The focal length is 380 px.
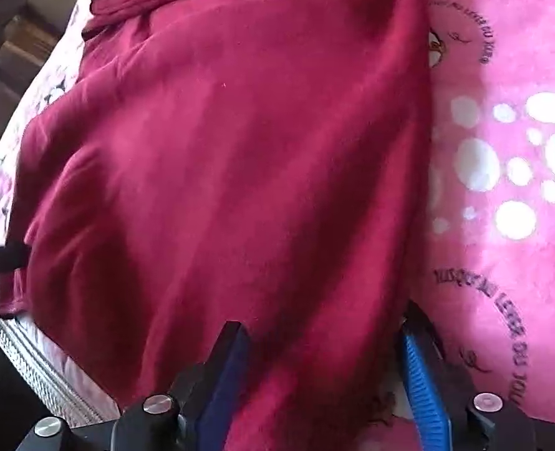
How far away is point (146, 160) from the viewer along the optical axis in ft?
0.726

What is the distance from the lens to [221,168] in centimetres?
17.9

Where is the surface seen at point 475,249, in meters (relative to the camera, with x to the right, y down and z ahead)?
(0.064, 0.008, 0.113)

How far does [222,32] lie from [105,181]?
0.120 metres

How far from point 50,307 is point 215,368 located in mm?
153

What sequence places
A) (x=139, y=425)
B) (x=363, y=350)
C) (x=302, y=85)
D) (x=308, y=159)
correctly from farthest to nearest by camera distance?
(x=302, y=85)
(x=308, y=159)
(x=363, y=350)
(x=139, y=425)

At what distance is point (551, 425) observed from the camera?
61 millimetres

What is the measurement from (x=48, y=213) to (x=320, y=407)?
0.208m

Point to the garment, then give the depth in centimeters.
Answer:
[230,125], 18.7 centimeters

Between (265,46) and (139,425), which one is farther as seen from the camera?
(265,46)

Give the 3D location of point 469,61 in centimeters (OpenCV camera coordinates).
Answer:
(8.1, -7.2, 14.1)

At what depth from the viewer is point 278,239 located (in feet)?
0.458

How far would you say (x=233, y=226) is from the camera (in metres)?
0.159

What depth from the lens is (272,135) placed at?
16.8 centimetres

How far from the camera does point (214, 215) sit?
0.169m

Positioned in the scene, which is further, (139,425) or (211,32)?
(211,32)

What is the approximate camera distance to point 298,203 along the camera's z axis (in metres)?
0.140

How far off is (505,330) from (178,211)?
15.5 cm
